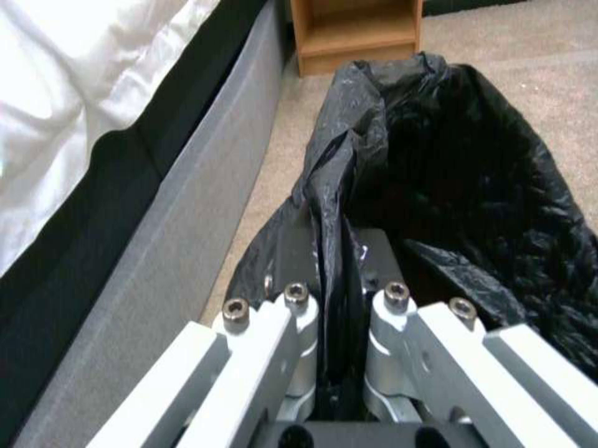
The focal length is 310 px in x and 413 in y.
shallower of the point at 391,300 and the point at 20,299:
point at 391,300
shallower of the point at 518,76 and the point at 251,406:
point at 251,406
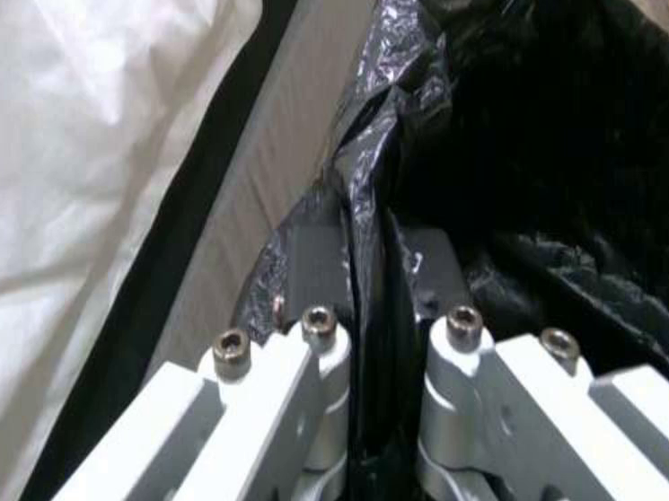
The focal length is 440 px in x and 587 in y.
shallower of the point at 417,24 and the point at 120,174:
point at 417,24
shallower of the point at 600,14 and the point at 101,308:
point at 600,14
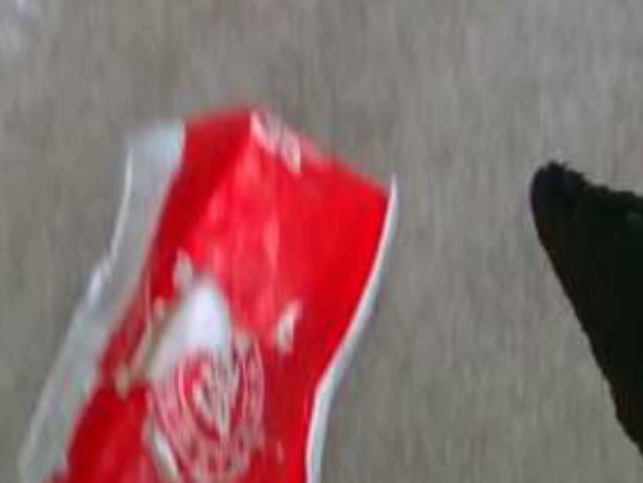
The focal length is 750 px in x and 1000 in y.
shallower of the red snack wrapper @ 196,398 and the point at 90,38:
red snack wrapper @ 196,398
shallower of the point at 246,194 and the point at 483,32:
point at 246,194
